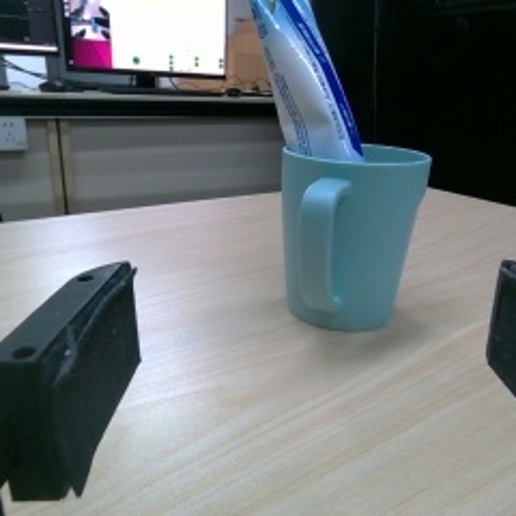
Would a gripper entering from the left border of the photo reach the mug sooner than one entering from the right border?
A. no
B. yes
A
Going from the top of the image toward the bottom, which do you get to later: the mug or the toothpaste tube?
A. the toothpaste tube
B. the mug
B
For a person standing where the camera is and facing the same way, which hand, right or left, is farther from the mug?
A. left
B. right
A
